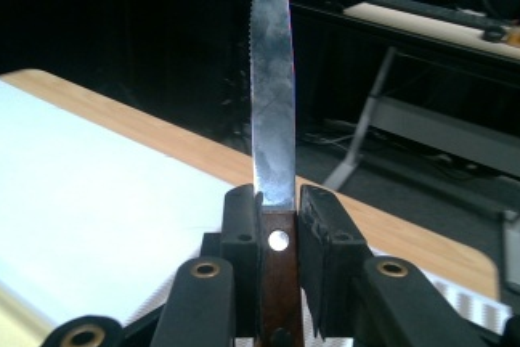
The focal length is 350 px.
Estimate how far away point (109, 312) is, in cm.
26.9
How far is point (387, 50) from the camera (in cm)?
136.4
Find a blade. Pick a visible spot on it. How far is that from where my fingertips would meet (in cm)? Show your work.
Where the fingertips would meet: pixel (274, 213), depth ≈ 11.2 cm
Blade: pixel (276, 193), depth ≈ 9.6 cm
Forward = object depth - fingertip depth = 9.6 - 11.2 = -1.6 cm
Right of the fingertips ≈ -0.1 cm
Down from the fingertips ≈ -0.6 cm
Distance = sqrt(forward^2 + right^2 + down^2) = sqrt((-1.6)^2 + (-0.1)^2 + (-0.6)^2) = 1.7 cm
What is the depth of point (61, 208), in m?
0.351
